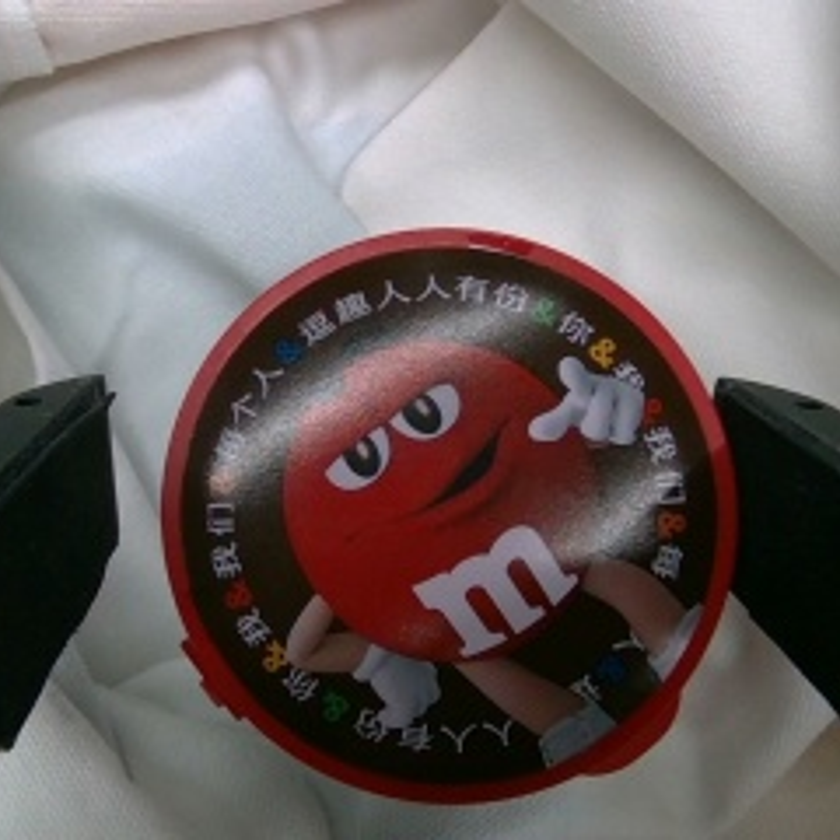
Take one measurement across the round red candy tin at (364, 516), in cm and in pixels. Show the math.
True span ≈ 5.6 cm
Edges: (162, 516), (733, 516)
Apparent span = 733 − 162 = 571 px
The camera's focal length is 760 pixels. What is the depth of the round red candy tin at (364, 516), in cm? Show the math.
Distance = focal length × true span / apparent span = 760 × 5.6 / 571 = 7.5 cm
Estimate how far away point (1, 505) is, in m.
0.073
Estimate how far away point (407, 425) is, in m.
0.075
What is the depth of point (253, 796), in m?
0.121
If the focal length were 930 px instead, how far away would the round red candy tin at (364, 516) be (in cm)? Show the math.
Distance = focal length × true span / apparent span = 930 × 5.6 / 571 = 9.1 cm
